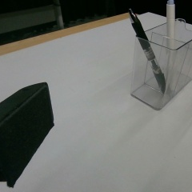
Query: Which one is farther, camera-wise: the point at (102, 96) or the point at (39, 16)? Tell me briefly.
Result: The point at (39, 16) is the more distant one.
Query: How far is the point at (16, 13) from me, looking through this camera? In centimetres, please. Tell me briefly.
Result: Maybe 164.7 cm.
Query: Estimate the distance that separates the point at (102, 96) and the point at (106, 153). In centimetres, please. Tell me briefly.
Result: Just about 10.8 cm.
Query: I need to know which of the point at (139, 22) and the point at (30, 26) is farther from the camera. Tell me briefly.
Result: I'd go with the point at (30, 26).
Query: Could you check if the point at (106, 153) is closer to the camera than 10 cm?
Result: no
Query: Roughly how far is the point at (30, 26) from the point at (39, 16) in the actual scene? In centimetres, please. Tell me briefly.
Result: Looks like 13.3 cm.
Query: Distance from the point at (139, 22) to the point at (144, 49)? In centimetres, please. Tell me briefly.
Result: I'd say 3.4 cm.
